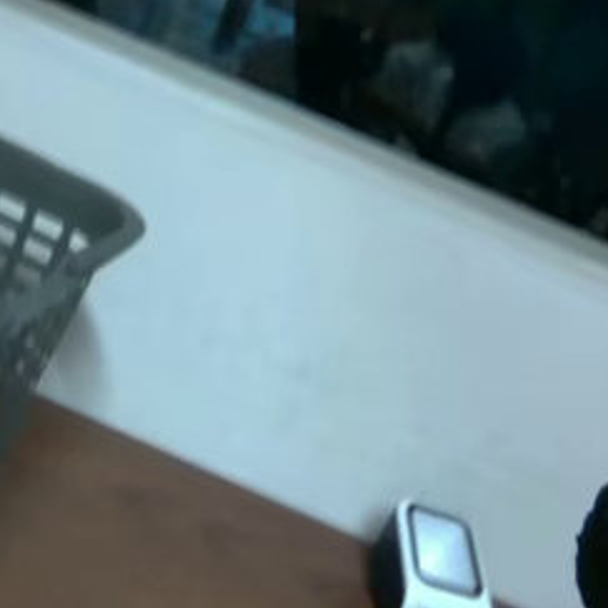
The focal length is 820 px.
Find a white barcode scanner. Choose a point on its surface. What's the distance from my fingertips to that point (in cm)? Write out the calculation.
Where the fingertips would meet: at (197, 526), depth ≈ 9.5 cm
White barcode scanner: at (426, 576), depth ≈ 72.9 cm
Forward = object depth - fingertip depth = 72.9 - 9.5 = 63.4 cm
Right of the fingertips ≈ 20.0 cm
Down from the fingertips ≈ 27.1 cm
Distance = sqrt(forward^2 + right^2 + down^2) = sqrt(63.4^2 + 20.0^2 + 27.1^2) = 71.8 cm
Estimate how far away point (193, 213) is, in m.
0.80
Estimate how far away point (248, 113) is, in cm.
77.2
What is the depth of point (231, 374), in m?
0.84
